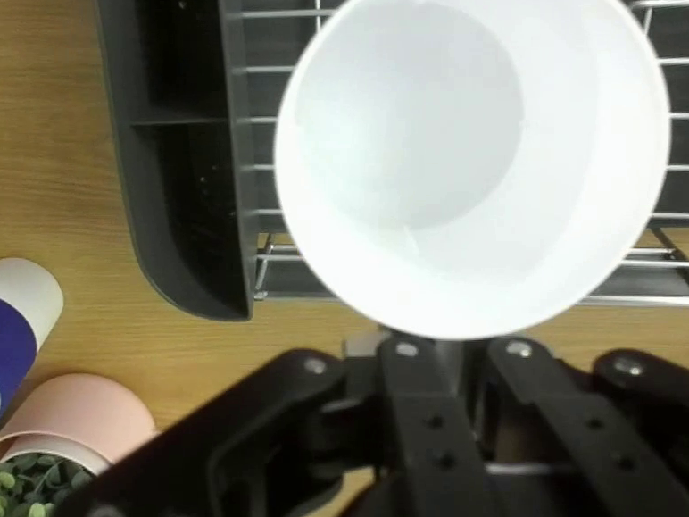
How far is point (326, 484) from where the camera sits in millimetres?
124

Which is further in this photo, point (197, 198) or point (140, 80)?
point (197, 198)

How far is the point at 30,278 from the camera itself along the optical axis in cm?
49.5

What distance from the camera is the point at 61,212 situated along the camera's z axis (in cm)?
48.7

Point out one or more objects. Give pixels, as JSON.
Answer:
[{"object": "white cup", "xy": [471, 143]}]

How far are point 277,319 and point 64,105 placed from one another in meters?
0.23

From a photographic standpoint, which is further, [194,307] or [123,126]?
[194,307]

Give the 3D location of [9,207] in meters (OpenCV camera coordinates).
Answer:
(-0.256, -0.039, 0.488)

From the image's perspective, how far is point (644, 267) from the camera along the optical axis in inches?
15.56

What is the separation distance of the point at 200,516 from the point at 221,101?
0.26m

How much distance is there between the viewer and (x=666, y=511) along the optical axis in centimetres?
8.0

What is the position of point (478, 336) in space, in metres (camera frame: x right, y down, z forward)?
(0.028, 0.016, 0.139)

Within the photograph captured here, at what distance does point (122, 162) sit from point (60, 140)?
19.4 cm

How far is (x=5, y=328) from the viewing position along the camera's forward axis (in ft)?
1.45

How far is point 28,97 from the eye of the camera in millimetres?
445

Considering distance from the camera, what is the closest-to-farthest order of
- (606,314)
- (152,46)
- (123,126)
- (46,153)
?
1. (123,126)
2. (152,46)
3. (46,153)
4. (606,314)

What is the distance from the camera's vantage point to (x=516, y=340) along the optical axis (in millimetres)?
133
